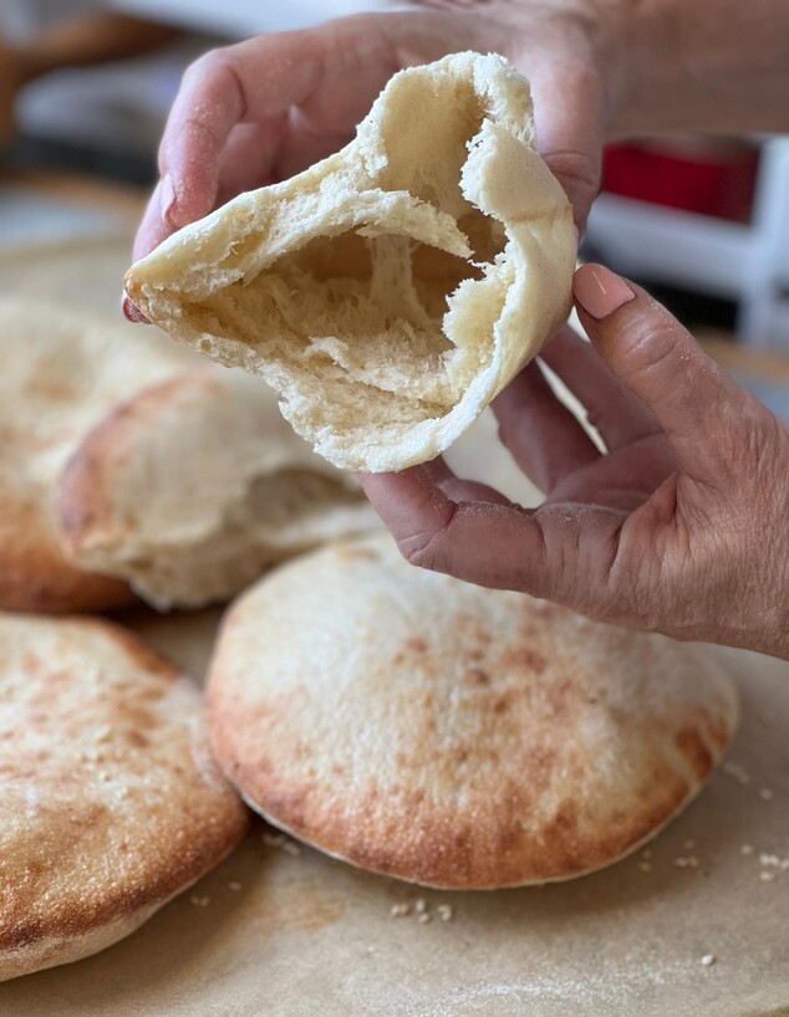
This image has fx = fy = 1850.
How far away does the torn pita bread at (383, 270) sit from the point where this was shot in inches? Roughly is fine.
20
